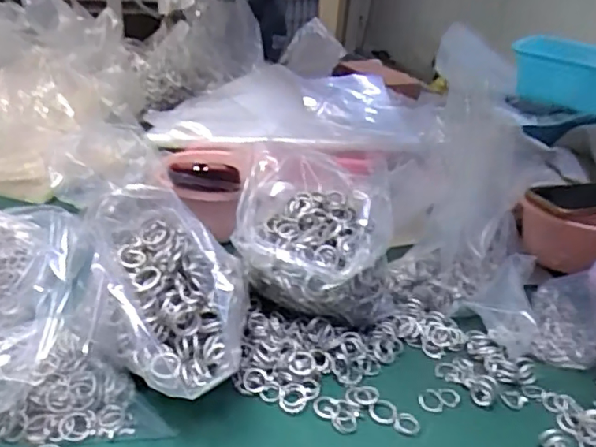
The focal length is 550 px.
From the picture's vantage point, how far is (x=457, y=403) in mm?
506

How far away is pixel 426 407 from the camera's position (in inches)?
19.55

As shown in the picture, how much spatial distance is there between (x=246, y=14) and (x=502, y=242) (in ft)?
2.355

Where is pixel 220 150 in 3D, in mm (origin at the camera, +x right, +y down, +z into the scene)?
(-107, -102, 776)

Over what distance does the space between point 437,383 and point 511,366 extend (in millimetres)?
77

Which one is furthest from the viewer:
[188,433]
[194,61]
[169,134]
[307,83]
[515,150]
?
[194,61]

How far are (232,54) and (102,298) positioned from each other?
2.747 ft

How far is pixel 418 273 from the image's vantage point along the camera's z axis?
63.6cm

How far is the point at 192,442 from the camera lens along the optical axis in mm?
447

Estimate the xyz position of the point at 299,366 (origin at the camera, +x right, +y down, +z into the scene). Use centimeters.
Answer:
(0.2, 13.1, 50.9)

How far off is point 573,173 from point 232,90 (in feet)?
1.813

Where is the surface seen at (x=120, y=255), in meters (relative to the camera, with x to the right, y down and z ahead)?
(-0.146, 0.027, 0.467)

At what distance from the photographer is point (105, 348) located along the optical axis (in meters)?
0.478

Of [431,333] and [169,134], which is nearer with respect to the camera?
[431,333]

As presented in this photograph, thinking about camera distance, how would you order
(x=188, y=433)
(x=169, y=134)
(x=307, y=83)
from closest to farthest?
(x=188, y=433)
(x=169, y=134)
(x=307, y=83)

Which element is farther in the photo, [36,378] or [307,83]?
[307,83]

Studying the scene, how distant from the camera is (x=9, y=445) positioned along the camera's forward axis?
0.433 meters

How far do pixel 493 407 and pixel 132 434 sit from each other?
1.035 ft

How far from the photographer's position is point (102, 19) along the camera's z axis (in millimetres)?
1194

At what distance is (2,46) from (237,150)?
75.3 centimetres

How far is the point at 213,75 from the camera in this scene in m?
1.131

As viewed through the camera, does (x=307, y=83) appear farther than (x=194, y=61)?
No

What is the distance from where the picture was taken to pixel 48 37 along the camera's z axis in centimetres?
126.6
